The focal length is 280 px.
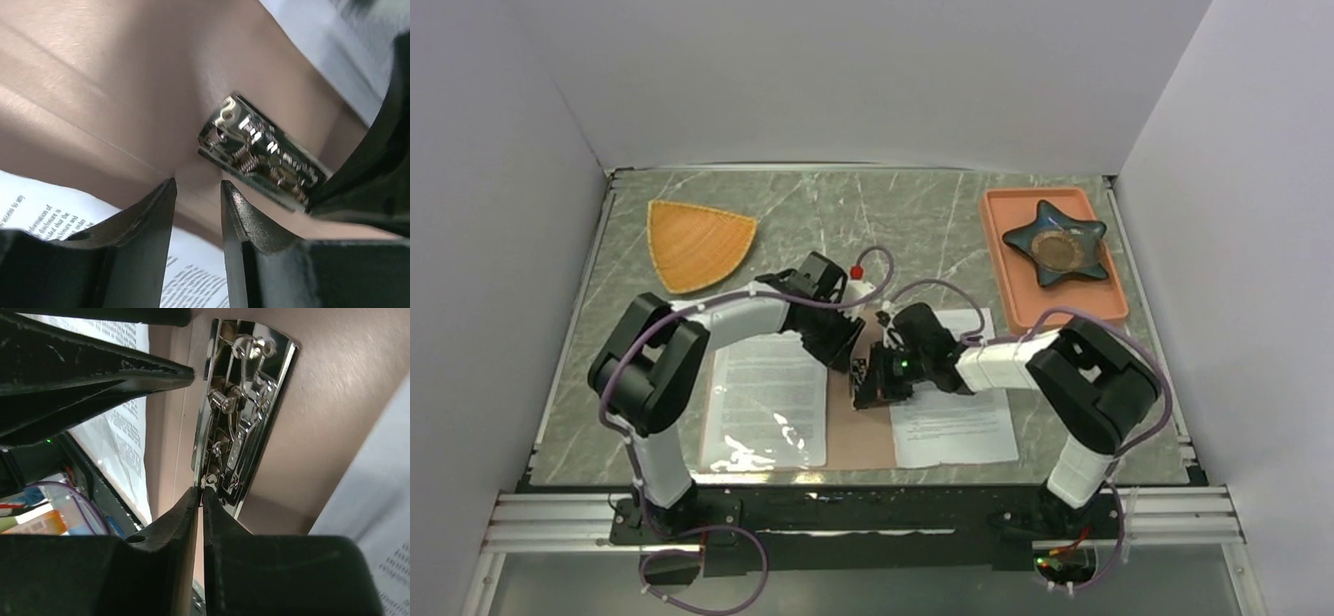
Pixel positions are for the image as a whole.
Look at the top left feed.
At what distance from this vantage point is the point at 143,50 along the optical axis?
12.1 cm

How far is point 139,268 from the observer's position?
0.082 metres

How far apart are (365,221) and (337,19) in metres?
0.105

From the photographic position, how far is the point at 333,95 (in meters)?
0.154

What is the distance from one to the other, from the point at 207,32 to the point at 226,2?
0.014 metres

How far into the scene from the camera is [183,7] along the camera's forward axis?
0.118 meters

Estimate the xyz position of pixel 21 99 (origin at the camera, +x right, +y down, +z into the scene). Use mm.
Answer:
(-77, -23, 117)

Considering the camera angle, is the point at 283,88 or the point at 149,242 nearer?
the point at 149,242

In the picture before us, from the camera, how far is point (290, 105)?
150 mm

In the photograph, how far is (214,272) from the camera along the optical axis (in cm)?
18.9

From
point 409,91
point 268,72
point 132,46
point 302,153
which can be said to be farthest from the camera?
point 302,153

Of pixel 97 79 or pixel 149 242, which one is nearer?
pixel 149 242

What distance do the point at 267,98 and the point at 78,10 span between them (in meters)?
0.094

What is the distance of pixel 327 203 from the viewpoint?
0.154 metres

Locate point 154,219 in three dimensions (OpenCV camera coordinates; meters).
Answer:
(-0.018, 0.024, 0.103)

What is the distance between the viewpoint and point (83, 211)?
14.5 cm

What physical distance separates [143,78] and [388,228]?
0.144 metres
